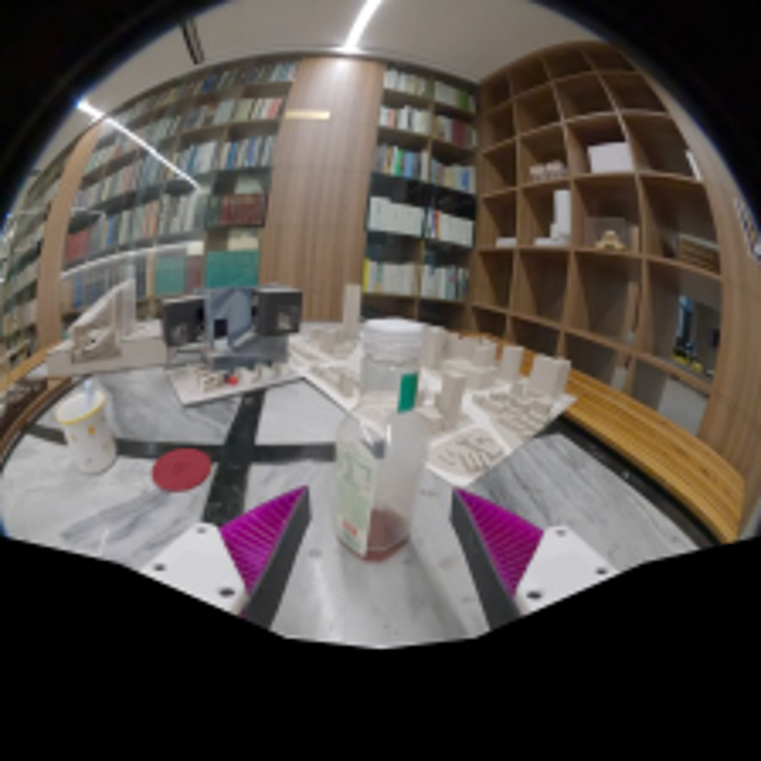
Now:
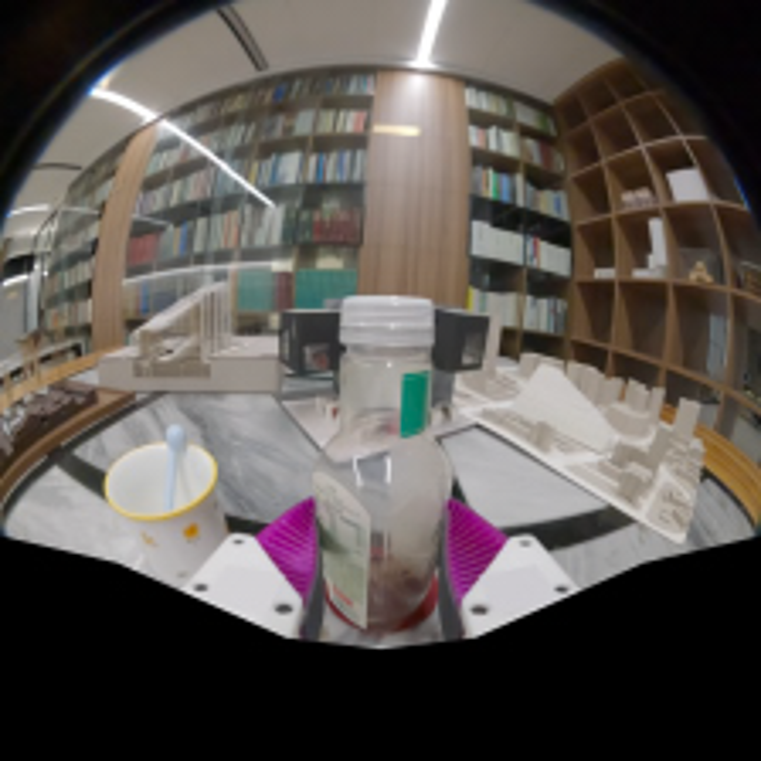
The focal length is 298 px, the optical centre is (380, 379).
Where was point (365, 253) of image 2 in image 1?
[267, 232]
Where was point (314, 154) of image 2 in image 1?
[228, 142]
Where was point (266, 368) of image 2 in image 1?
[157, 346]
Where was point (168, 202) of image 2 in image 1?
[100, 197]
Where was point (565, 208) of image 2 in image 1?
[472, 182]
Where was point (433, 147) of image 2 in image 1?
[340, 129]
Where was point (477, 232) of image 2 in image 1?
[375, 208]
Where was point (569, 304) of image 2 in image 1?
[470, 272]
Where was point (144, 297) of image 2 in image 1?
[77, 290]
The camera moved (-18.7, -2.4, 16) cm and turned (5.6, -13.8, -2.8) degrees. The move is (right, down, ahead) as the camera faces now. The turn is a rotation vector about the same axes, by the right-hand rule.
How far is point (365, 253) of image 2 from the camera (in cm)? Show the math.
Same point in image 1: (267, 232)
Lens distortion: too large to triangulate
Depth ≈ 190.2 cm
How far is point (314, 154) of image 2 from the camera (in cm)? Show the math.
Same point in image 1: (228, 142)
Lens distortion: too large to triangulate
Depth ≈ 169.1 cm
